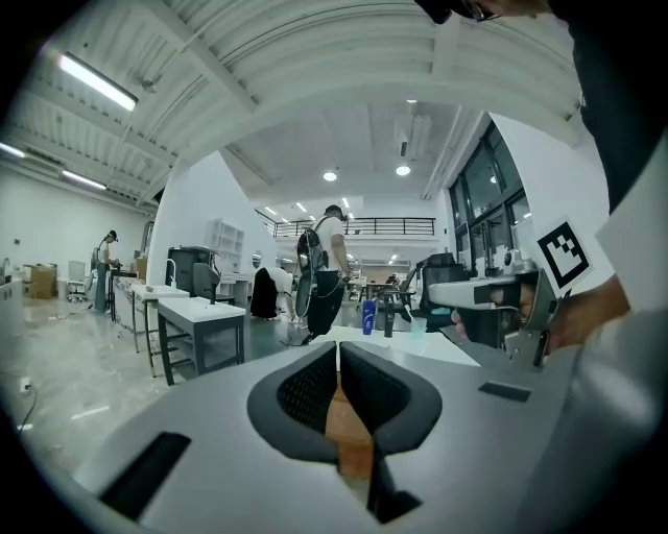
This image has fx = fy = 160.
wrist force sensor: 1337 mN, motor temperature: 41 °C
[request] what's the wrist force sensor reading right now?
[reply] the wrist force sensor reads 1337 mN.
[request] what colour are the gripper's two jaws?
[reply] black or dark grey
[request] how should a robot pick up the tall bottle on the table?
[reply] grip it gently around the middle and keep it upright in case there's liquid inside.
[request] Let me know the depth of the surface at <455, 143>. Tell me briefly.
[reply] Close to 10.2 ft.
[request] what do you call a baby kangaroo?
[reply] a joey
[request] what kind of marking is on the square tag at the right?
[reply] a blocky black and white pattern
